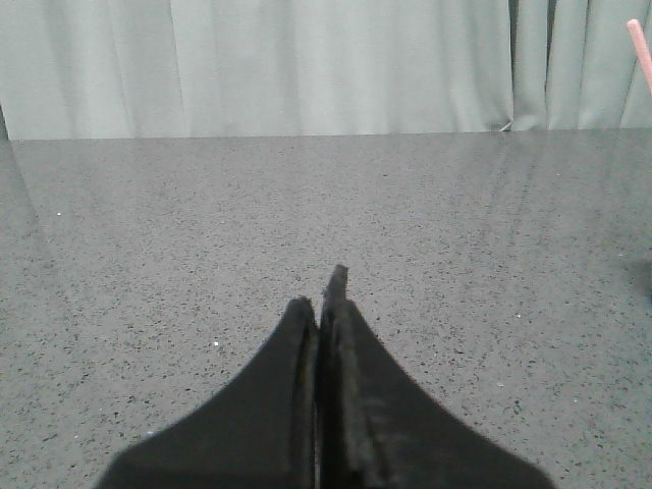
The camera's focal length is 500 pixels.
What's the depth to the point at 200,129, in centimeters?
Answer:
About 81 cm
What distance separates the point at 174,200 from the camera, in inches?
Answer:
About 23 in
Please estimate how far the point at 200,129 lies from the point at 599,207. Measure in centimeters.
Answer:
About 58 cm
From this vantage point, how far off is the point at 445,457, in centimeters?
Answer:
About 6 cm
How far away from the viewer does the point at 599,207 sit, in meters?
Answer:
About 0.55 m
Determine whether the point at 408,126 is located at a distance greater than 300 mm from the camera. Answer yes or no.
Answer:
Yes
